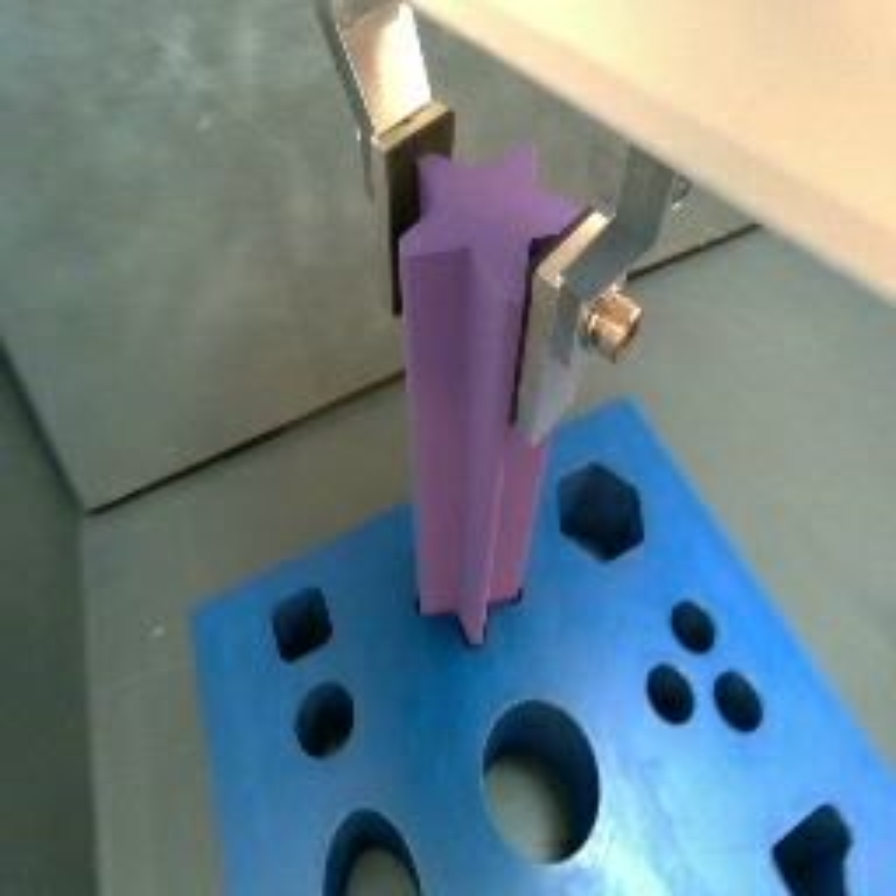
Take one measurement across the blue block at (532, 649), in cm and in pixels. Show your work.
Real size ≈ 24.7 cm
Edge pixels: (197, 649), (799, 649)
Size in the image = 799 − 197 = 602 px
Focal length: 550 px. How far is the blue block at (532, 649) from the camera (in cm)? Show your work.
Distance = focal length × real size ÷ size in the image = 550 × 24.7 ÷ 602 = 22.6 cm
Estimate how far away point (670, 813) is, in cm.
19.3
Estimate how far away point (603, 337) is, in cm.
10.9
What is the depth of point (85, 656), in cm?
27.4
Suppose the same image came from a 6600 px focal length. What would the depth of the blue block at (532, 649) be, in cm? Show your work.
Distance = focal length × real size ÷ size in the image = 6600 × 24.7 ÷ 602 = 270.8 cm
